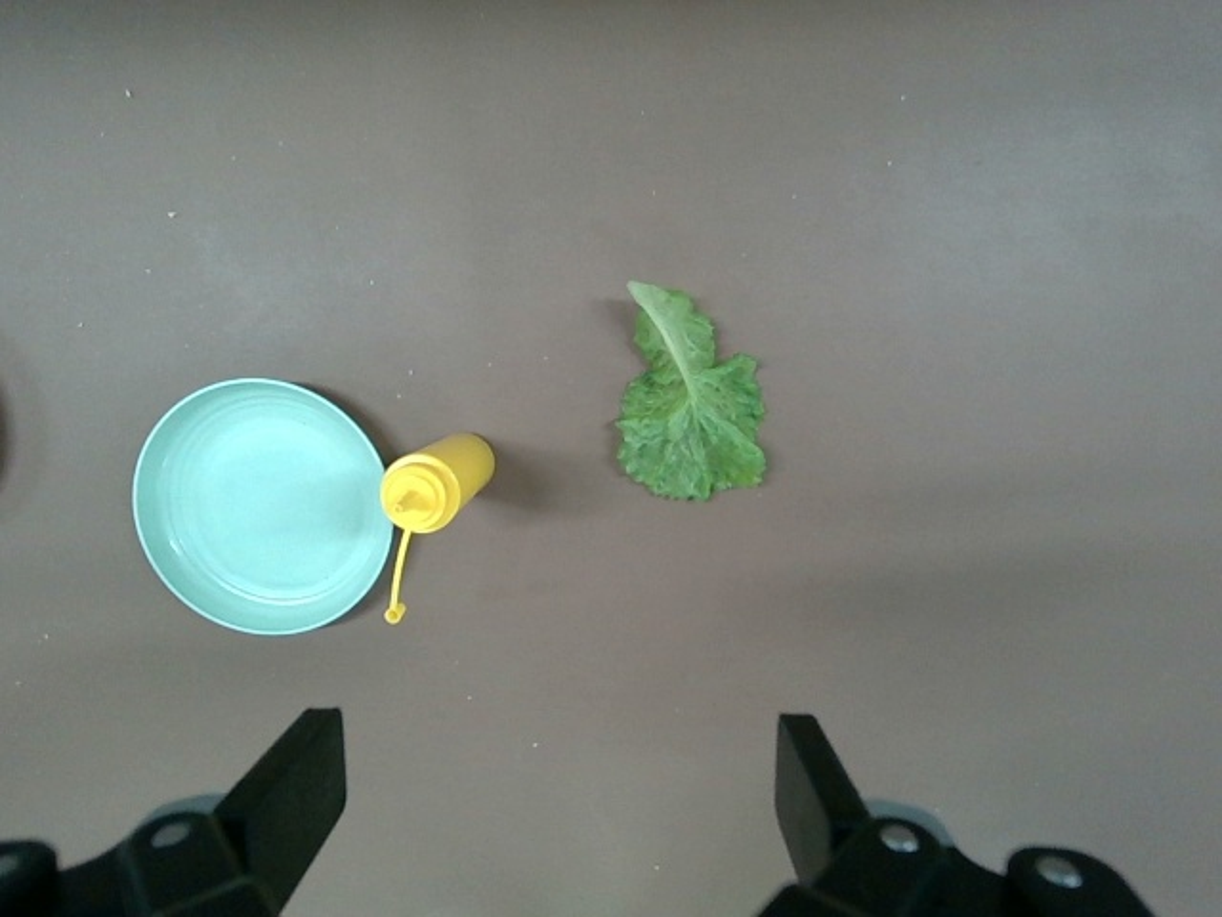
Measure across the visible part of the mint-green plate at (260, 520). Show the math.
Physical size ≈ 19.5 cm
Opposite edges: (262, 381), (262, 633)
Apparent size = 633 − 381 = 252 px
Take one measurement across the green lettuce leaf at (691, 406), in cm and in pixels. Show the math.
Physical size ≈ 14.9 cm
Opposite edges: (691, 300), (691, 499)
Apparent size = 499 − 300 = 199 px
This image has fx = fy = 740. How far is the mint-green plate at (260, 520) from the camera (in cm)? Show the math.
Depth = focal length × physical size / apparent size = 740 × 19.5 / 252 = 57.3 cm
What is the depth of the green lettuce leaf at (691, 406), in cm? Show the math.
Depth = focal length × physical size / apparent size = 740 × 14.9 / 199 = 55.4 cm
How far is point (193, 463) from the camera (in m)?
0.57
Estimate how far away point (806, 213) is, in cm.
54.2
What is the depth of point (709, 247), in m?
0.55
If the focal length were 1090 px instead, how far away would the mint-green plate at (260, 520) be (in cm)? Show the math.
Depth = focal length × physical size / apparent size = 1090 × 19.5 / 252 = 84.3 cm
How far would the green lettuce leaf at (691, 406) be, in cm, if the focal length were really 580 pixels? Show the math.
Depth = focal length × physical size / apparent size = 580 × 14.9 / 199 = 43.4 cm
